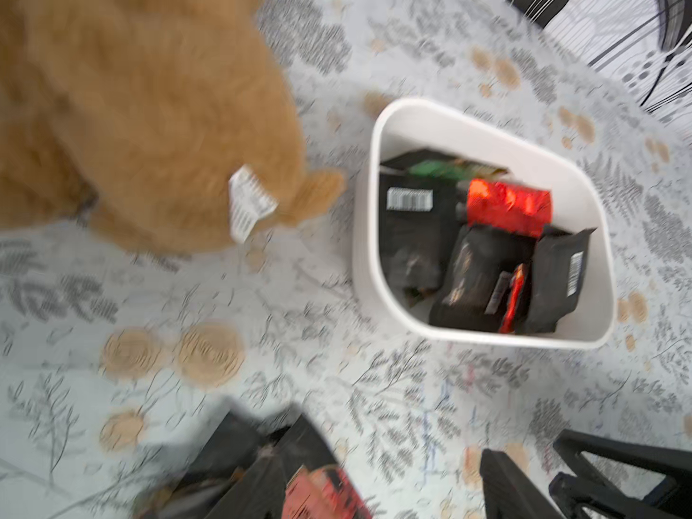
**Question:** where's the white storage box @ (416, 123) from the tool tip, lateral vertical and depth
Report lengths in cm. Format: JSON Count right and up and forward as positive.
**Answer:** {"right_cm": 3.2, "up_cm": 8.2, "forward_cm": 20.6}

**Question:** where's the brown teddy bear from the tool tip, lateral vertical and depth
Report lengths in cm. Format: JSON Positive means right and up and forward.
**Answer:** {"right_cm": -8.0, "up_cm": 9.2, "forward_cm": 5.6}

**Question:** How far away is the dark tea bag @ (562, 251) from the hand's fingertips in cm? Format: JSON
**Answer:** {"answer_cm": 23.8}

